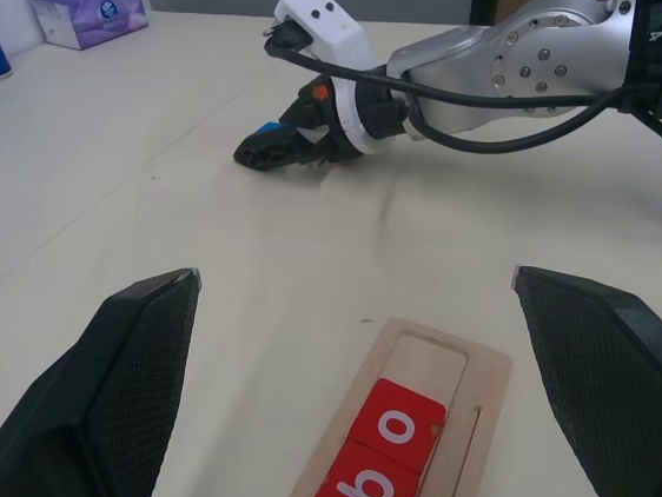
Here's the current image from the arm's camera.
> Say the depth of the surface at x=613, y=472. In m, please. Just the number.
0.073
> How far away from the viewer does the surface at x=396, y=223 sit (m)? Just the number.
0.297
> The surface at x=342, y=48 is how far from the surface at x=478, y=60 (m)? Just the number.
0.081
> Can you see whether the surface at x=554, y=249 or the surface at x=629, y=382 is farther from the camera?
surface at x=554, y=249
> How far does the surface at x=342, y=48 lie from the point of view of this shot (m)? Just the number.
0.284
